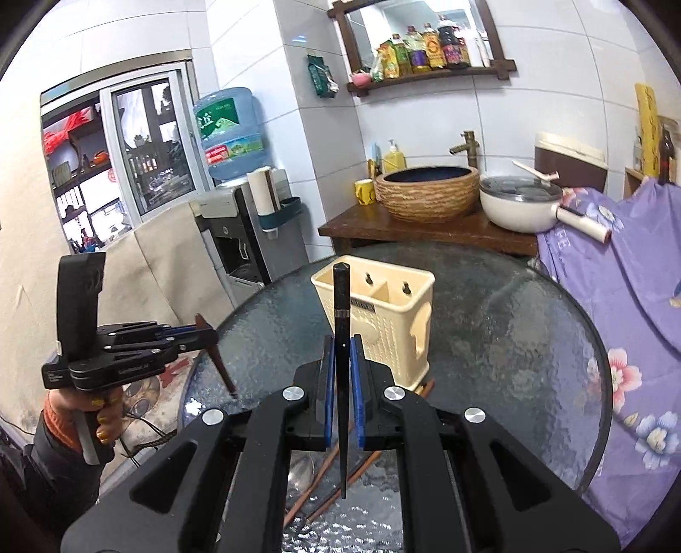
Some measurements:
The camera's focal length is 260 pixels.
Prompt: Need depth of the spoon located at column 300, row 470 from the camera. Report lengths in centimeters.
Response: ~25.2 centimetres

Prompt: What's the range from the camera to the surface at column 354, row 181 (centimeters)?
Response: ~119.1 centimetres

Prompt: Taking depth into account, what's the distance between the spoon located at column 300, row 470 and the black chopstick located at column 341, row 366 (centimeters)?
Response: ~24.4 centimetres

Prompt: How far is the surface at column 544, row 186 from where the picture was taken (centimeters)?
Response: ~57.3 centimetres

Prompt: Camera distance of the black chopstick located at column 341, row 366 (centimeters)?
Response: ~11.6 centimetres

